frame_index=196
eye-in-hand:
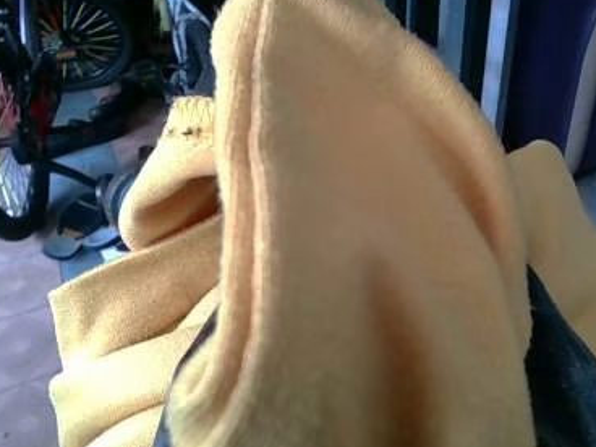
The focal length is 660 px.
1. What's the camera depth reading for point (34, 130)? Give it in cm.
Around 144.2 centimeters
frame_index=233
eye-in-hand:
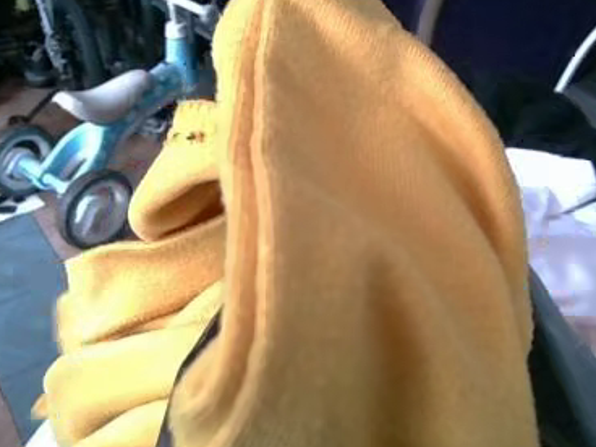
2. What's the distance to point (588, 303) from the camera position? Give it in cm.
Around 34.1 centimeters
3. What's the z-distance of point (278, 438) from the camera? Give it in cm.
Around 6.4 centimeters
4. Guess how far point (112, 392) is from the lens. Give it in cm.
Around 11.0 centimeters
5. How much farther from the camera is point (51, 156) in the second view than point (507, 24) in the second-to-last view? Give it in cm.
29.8 centimeters
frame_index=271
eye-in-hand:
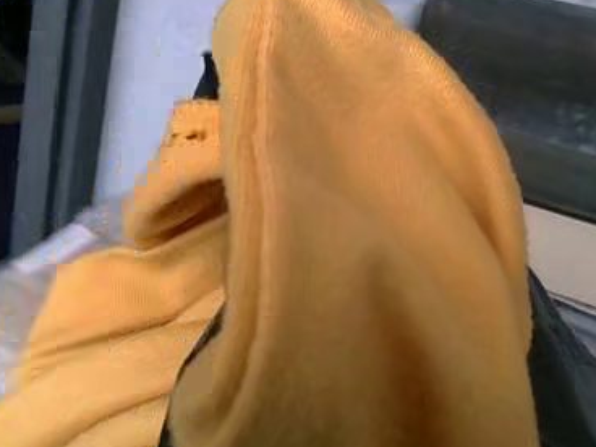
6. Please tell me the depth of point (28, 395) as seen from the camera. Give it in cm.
Around 10.9 centimeters
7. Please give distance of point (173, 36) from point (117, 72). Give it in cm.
Around 8.8 centimeters
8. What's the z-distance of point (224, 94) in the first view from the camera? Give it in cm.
Around 6.4 centimeters
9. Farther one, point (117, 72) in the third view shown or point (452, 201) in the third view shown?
Point (117, 72) in the third view shown
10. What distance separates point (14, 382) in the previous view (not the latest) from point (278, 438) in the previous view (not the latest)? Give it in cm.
Around 115.5 centimeters
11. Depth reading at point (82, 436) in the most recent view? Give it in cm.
Around 10.1 centimeters
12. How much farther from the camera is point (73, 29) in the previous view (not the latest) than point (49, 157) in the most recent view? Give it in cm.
74.6 centimeters
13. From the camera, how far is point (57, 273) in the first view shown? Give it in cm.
Around 135.7 centimeters
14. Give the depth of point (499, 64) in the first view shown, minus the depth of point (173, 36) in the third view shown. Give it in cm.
37.5 centimeters
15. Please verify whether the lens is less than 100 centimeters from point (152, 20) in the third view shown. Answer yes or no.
Yes
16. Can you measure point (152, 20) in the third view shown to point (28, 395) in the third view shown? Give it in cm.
Around 73.1 centimeters
